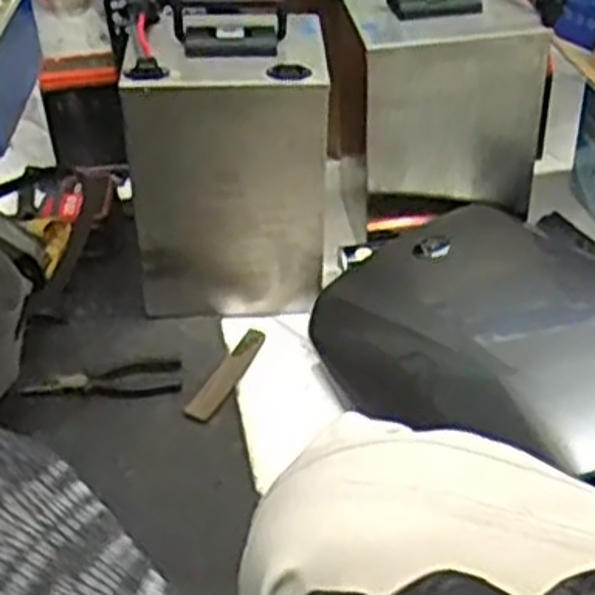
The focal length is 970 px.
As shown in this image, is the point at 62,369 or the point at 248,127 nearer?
the point at 248,127

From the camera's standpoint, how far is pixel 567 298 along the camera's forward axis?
108.4cm

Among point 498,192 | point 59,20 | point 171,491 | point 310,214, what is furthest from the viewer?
point 59,20

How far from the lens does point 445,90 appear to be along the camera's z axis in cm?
114.4

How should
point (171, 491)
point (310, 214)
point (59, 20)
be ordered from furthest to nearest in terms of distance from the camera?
point (59, 20)
point (310, 214)
point (171, 491)

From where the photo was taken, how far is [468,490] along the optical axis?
411 mm

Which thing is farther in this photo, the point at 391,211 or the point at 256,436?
the point at 391,211

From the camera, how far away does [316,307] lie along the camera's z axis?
1166mm

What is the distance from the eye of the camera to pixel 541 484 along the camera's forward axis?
427 millimetres

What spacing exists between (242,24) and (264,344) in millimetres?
369

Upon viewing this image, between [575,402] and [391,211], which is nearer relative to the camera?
[575,402]

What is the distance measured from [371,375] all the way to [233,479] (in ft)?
0.765

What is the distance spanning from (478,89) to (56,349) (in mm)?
589

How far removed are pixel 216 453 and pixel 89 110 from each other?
57.6 cm

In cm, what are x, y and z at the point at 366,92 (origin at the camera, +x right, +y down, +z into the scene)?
(8.2, -24.3, 113.3)

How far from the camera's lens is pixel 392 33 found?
1054 mm

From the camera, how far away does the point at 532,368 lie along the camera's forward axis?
110.4cm

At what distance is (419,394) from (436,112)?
1.117 ft

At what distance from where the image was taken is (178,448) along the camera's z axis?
1.035 m

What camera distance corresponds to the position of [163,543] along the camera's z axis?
97.0 centimetres

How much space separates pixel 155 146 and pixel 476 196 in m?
0.432

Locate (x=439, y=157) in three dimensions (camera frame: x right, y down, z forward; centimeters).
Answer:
(17.9, -17.7, 120.8)

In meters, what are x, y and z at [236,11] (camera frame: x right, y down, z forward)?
(-0.068, -0.318, 1.065)
